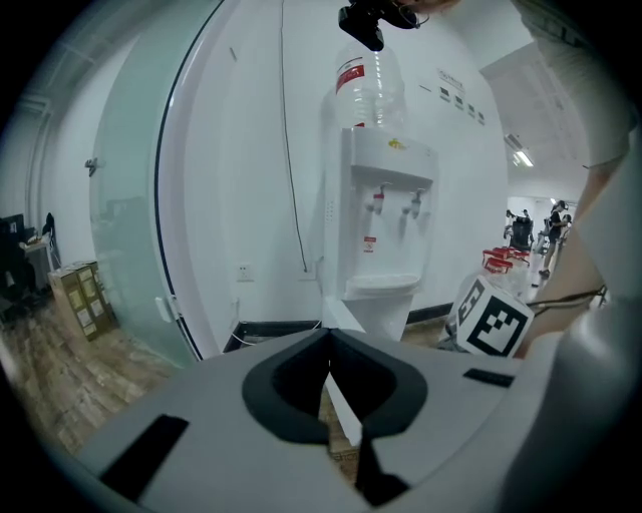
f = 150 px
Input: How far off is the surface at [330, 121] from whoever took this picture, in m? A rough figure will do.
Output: 0.50 m
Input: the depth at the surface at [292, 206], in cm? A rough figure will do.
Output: 58 cm
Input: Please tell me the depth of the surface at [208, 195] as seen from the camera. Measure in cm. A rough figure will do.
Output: 46 cm
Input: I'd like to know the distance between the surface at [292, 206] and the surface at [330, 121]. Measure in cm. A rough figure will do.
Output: 40 cm
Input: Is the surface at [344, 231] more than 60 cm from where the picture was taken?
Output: no
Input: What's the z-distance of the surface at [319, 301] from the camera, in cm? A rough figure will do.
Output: 72 cm
